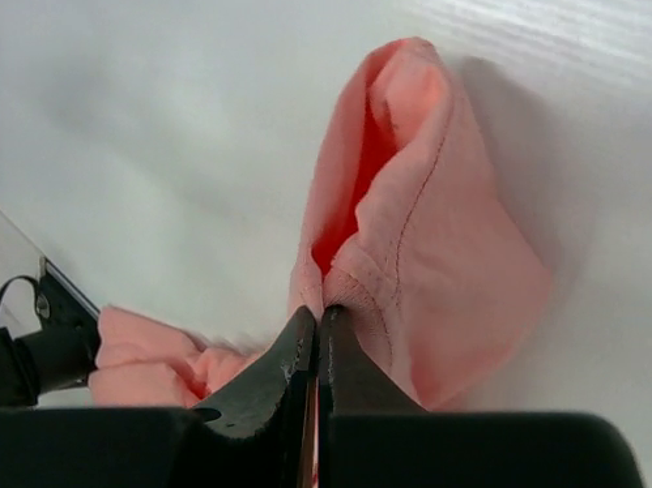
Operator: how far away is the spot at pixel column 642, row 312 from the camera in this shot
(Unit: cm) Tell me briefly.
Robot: Around 20.6 centimeters.
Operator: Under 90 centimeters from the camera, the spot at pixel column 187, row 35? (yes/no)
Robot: Yes.
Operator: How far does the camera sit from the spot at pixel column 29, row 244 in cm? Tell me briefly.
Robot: Looks like 59.4 centimeters.
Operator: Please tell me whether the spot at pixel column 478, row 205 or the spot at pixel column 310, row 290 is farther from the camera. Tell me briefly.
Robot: The spot at pixel column 478, row 205 is more distant.
